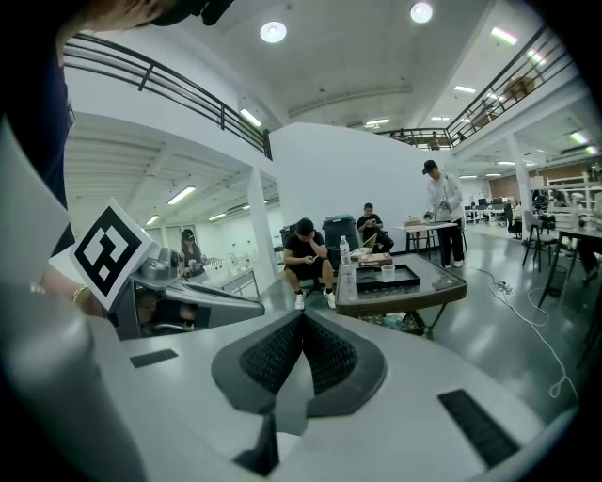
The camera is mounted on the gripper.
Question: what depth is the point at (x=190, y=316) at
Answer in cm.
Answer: 8.7 cm

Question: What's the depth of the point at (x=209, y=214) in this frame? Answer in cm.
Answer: 526.4 cm

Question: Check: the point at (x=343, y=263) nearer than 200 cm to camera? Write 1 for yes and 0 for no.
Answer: 1

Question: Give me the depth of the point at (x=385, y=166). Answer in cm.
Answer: 263.4 cm

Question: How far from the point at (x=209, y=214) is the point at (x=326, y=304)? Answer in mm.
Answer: 5816 mm

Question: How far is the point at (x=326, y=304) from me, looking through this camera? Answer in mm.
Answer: 1666 mm

